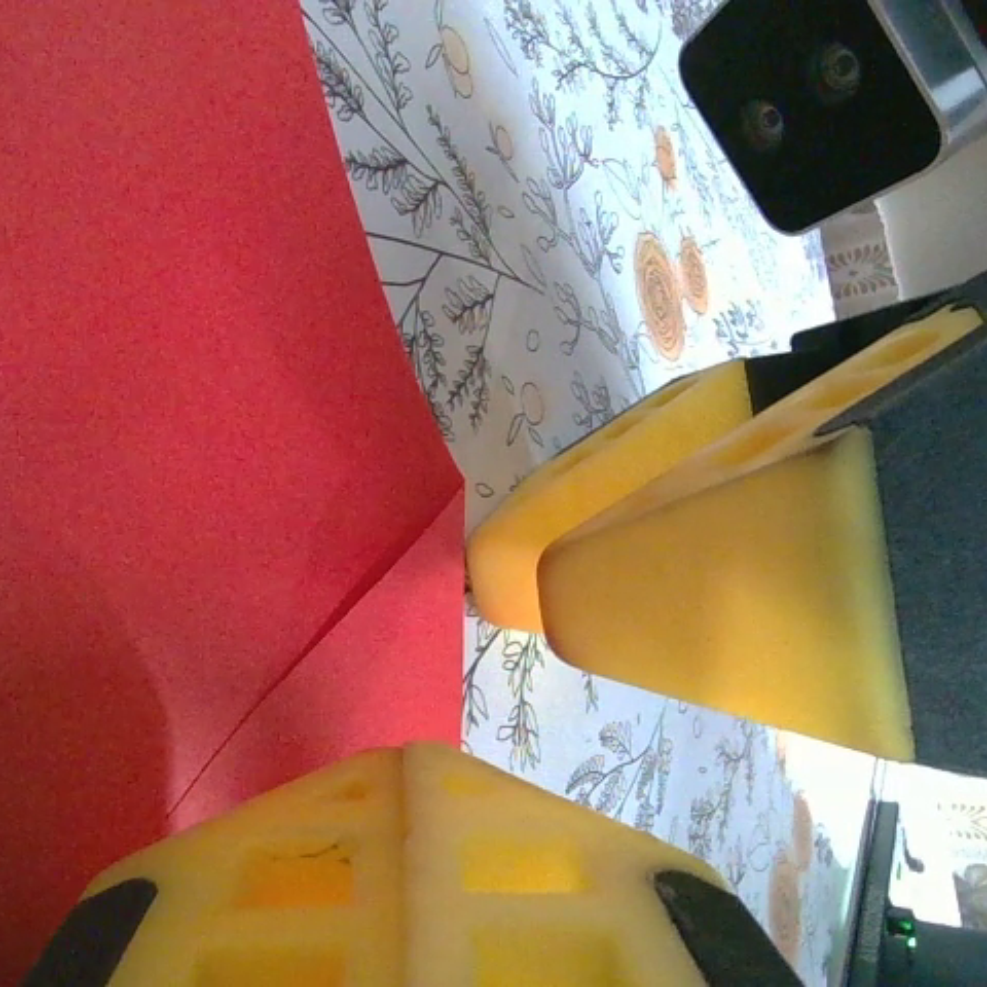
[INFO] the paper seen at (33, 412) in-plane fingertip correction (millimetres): 35 left, 46 up
